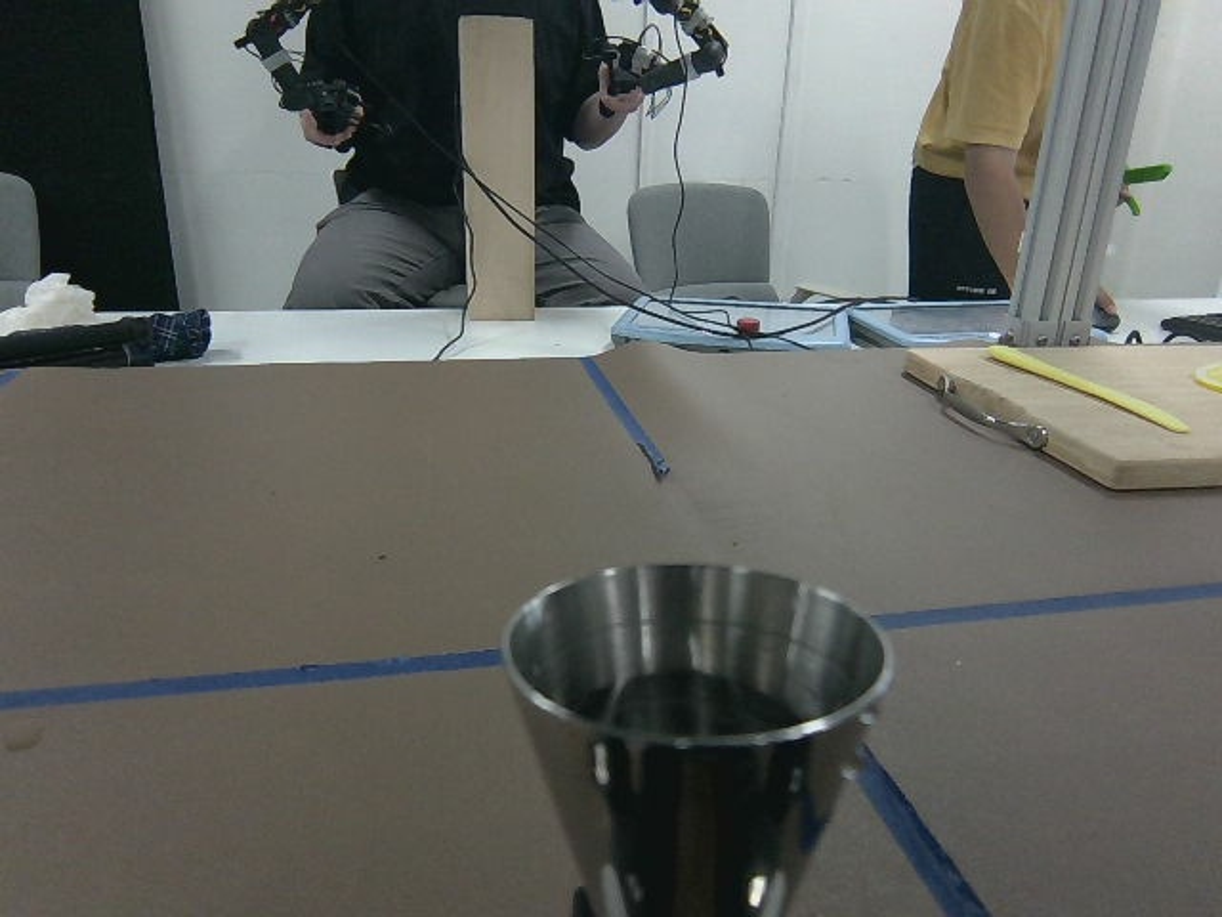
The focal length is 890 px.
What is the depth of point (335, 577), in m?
0.361
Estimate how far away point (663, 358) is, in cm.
69.2
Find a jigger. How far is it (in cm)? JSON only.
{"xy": [697, 702], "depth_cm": 14.0}
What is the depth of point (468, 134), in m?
1.186
